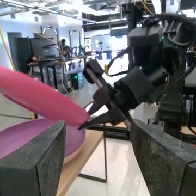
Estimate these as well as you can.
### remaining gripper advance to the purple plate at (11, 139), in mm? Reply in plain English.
For the fingertips to be even with the purple plate at (11, 139), the arm must advance 234 mm.

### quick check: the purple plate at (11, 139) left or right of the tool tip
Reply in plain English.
To reach the purple plate at (11, 139), the hand has to go left.

